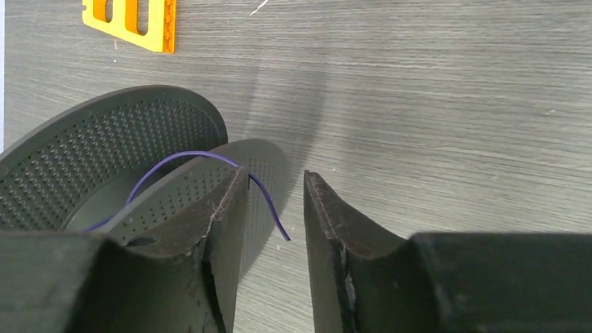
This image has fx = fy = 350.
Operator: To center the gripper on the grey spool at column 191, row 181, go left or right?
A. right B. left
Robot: B.
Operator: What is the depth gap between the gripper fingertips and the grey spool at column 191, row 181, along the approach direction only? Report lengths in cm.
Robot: 1.6cm
